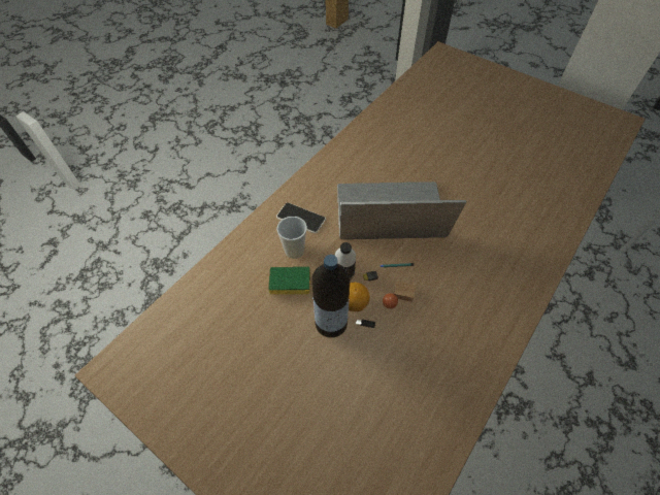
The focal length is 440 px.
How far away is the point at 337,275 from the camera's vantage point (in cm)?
96.7

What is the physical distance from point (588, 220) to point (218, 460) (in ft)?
4.189

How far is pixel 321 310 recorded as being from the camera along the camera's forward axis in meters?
1.061

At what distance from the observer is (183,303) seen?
1236 mm

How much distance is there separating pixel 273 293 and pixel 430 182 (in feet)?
2.129

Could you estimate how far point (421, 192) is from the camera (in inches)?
57.18

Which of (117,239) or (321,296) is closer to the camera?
(321,296)

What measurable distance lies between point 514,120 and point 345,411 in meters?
1.255

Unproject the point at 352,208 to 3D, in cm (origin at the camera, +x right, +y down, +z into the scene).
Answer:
(6.0, -10.4, 118.6)

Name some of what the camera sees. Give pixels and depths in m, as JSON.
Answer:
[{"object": "sponge", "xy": [289, 281], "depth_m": 1.241}, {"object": "phone", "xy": [306, 215], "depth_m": 1.405}, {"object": "cup", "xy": [292, 231], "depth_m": 1.310}, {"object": "block", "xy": [404, 291], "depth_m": 1.228}]

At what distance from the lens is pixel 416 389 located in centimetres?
109.7

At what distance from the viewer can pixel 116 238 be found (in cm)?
241.1

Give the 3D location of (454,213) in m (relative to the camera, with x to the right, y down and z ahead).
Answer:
(0.344, -0.093, 1.225)

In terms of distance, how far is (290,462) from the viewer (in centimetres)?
100.4

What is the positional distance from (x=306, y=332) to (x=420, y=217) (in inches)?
17.60

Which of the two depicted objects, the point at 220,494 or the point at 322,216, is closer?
the point at 220,494

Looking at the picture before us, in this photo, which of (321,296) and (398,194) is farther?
(398,194)

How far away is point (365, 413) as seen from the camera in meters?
1.065
